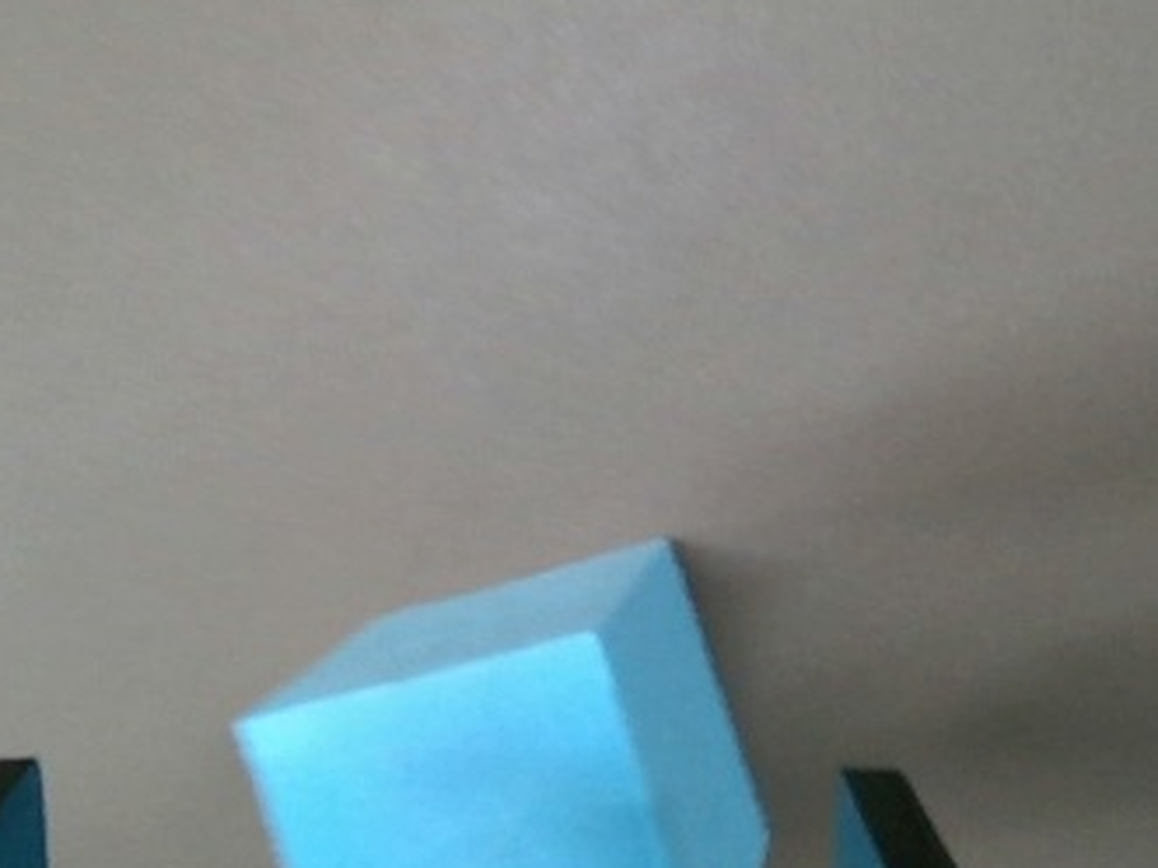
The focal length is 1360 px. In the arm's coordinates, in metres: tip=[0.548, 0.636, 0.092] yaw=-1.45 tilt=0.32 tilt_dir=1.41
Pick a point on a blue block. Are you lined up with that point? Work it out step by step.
Blue block: pixel (512, 813)
Where the gripper would land: (529, 714)
Error right in the picture ≈ -0.002 m
Error up in the picture ≈ -0.015 m
Picture right, in the arm's axes = (cos(yaw), sin(yaw)) = (cos(-1.45), sin(-1.45)) = (0.121, -0.993)
Picture up, in the arm's axes = (-sin(yaw), cos(yaw)) = (0.993, 0.121)
Move = error right * picture right + error up * picture up = -0.002 * (0.121, -0.993) + (-0.015) * (0.993, 0.121) = (-0.015, 0.000) m
Goal = tip + move = (0.548, 0.636) + (-0.015, 0.000) = (0.533, 0.636) m
Length of the move = sqrt((-0.015)^2 + 0.000^2) = 0.015 m
Lined up (within 0.02 m)? 0.015 < 0.02, so yes
